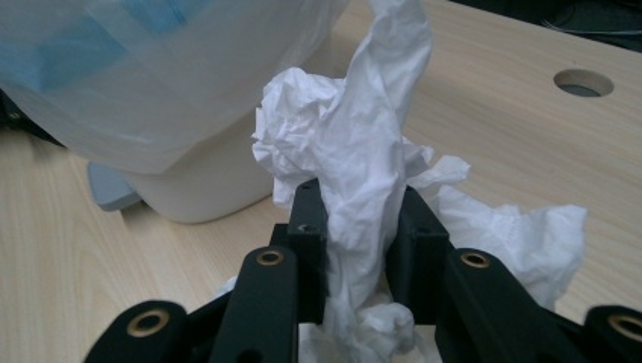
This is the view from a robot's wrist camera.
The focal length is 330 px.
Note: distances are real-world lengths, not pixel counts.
distance from the spot at (x=135, y=262) to the spot at (x=311, y=198) is roughly 21.2 cm
The distance between the lens and the spot at (x=474, y=127) is 29.2 cm.
Relative to the camera, the spot at (x=223, y=263) is deeper than the spot at (x=232, y=106) by 5.2 cm.
In camera coordinates, the spot at (x=405, y=217) has a depth of 7.9 cm.
Comparing the spot at (x=135, y=262) and the spot at (x=492, y=135), the smaller distance from the camera belongs to the spot at (x=135, y=262).
The spot at (x=311, y=198) appears at a camera distance of 8.8 cm.
The Euclidean distance from the spot at (x=474, y=127) to the spot at (x=223, y=263) measures 24.0 cm.
